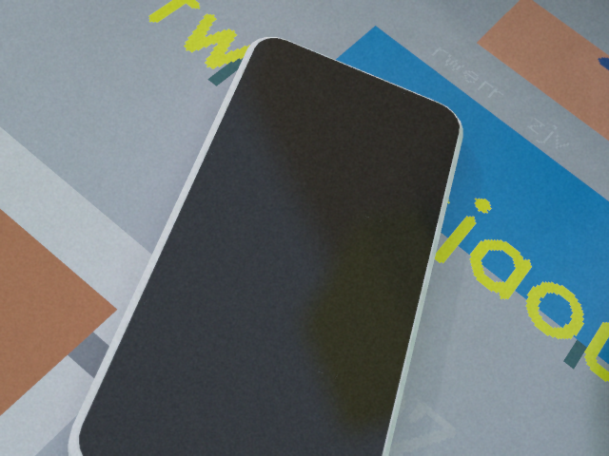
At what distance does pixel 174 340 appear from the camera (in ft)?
0.727

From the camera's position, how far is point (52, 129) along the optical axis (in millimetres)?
254

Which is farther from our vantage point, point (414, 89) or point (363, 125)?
point (414, 89)

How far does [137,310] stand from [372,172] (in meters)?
0.083

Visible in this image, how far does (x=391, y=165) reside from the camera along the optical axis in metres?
0.270

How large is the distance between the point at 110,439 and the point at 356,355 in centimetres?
6.5

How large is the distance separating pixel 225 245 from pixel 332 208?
0.034 meters

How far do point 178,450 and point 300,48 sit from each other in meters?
0.135

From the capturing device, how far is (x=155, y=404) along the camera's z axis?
212 millimetres

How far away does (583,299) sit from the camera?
27.3 centimetres

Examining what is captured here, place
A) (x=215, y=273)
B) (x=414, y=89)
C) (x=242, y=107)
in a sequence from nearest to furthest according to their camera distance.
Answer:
(x=215, y=273), (x=242, y=107), (x=414, y=89)

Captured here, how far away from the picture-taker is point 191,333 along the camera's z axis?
22.4cm

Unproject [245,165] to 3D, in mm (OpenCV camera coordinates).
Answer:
(-17, -18, 255)

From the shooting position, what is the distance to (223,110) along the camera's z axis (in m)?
0.264

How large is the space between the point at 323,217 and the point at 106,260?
60 millimetres

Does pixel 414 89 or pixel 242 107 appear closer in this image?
pixel 242 107

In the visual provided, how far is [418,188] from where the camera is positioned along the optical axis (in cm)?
26.8

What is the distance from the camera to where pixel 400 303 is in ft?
0.803

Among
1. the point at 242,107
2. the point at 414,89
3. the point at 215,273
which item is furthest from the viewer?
the point at 414,89

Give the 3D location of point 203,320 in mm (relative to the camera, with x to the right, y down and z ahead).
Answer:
(-25, 23, 226)

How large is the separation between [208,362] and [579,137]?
0.161m

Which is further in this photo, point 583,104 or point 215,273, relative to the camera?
point 583,104

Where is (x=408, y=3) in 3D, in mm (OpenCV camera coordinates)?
(37, -80, 323)
